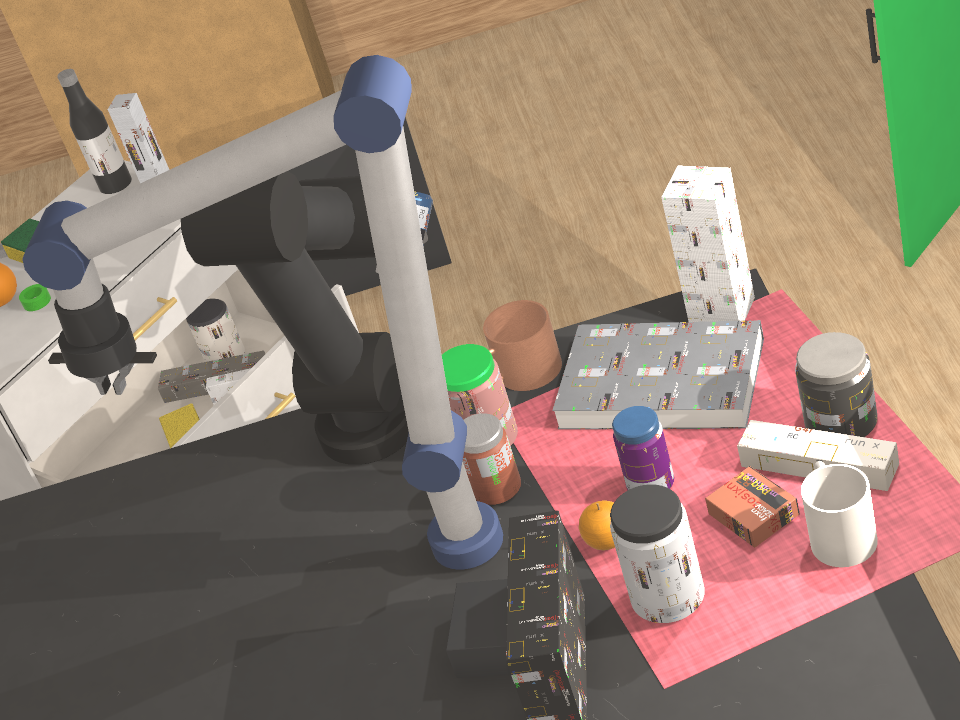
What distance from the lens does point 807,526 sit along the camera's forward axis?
2.093m

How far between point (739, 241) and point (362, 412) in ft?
1.793

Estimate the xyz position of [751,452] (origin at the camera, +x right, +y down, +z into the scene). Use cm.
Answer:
(33.1, 11.3, 222.1)

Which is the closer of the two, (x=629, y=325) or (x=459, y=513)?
(x=459, y=513)

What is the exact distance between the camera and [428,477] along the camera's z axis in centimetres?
213.8

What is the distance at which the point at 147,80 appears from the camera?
4017 mm

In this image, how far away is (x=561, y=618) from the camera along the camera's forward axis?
195.0 cm

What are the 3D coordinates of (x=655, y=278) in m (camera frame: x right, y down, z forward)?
(0.372, -0.173, 3.856)

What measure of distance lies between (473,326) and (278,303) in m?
1.694

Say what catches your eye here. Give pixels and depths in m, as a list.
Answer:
- box (708, 244): 2.358 m

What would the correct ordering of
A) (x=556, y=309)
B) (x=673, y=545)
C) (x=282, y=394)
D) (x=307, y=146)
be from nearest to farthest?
(x=307, y=146) < (x=673, y=545) < (x=282, y=394) < (x=556, y=309)

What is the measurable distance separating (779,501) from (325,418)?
2.126 feet

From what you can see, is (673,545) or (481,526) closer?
(673,545)

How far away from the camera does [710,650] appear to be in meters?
2.043

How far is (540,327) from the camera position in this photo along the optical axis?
248.6 cm

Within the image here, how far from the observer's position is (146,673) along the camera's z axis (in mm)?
2229

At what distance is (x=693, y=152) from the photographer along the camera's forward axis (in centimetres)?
417.0

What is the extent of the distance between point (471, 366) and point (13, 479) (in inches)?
40.76
